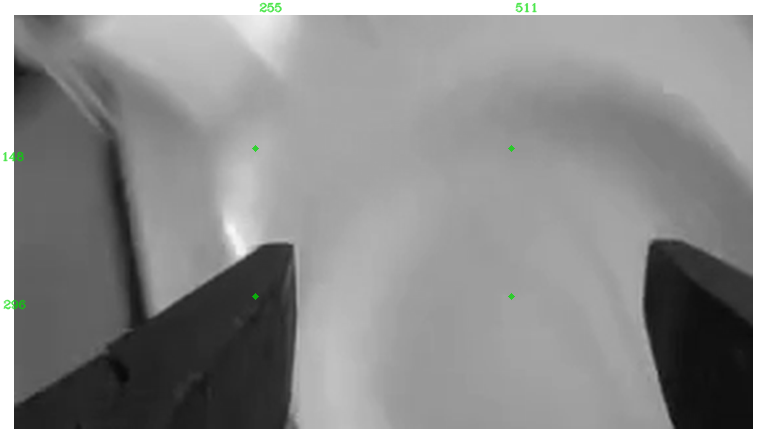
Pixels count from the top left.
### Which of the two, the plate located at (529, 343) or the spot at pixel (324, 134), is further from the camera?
The spot at pixel (324, 134)

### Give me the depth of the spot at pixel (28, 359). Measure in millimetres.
Roughly 2097 mm

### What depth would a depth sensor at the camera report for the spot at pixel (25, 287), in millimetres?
Roughly 2186 mm

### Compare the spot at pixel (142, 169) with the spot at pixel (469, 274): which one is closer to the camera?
The spot at pixel (469, 274)

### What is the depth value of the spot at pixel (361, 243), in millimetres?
Roughly 483 mm

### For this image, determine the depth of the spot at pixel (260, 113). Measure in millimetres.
Roughly 571 mm

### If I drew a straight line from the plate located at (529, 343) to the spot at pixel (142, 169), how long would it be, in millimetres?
Roughly 361 mm

